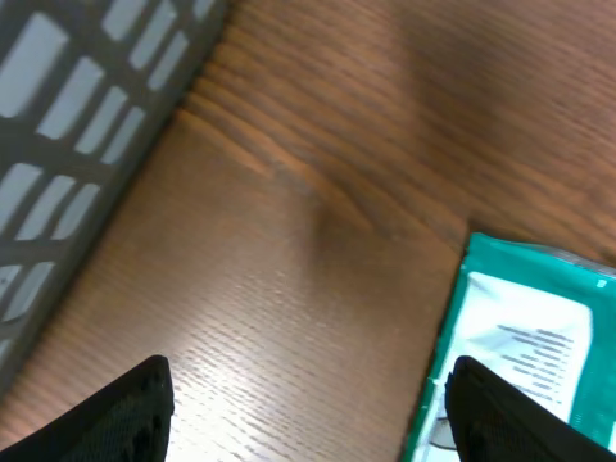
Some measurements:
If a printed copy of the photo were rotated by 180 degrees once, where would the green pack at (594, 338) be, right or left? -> left
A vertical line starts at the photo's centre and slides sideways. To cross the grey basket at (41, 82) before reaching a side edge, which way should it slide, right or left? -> left
